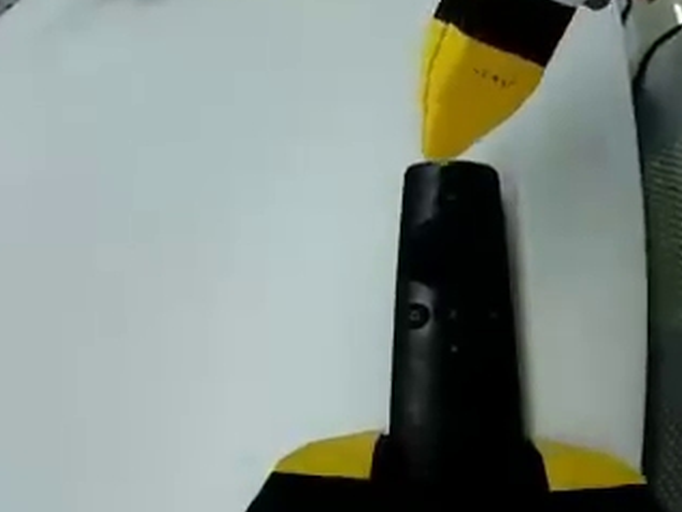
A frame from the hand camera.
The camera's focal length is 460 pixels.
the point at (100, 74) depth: 321 millimetres.
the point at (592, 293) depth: 141 millimetres.
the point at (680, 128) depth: 155 millimetres.
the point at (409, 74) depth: 233 millimetres.
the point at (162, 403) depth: 155 millimetres.
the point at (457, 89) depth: 120 millimetres.
